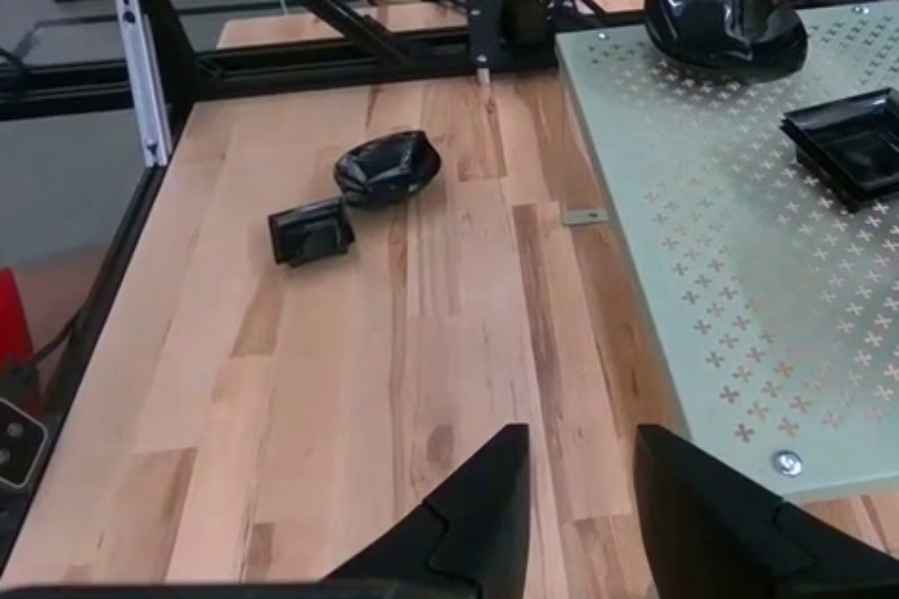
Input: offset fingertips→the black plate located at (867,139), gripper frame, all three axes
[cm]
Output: 14.8 cm right, 4.4 cm up and 20.8 cm forward.
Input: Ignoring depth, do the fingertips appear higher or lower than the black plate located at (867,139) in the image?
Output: Lower.
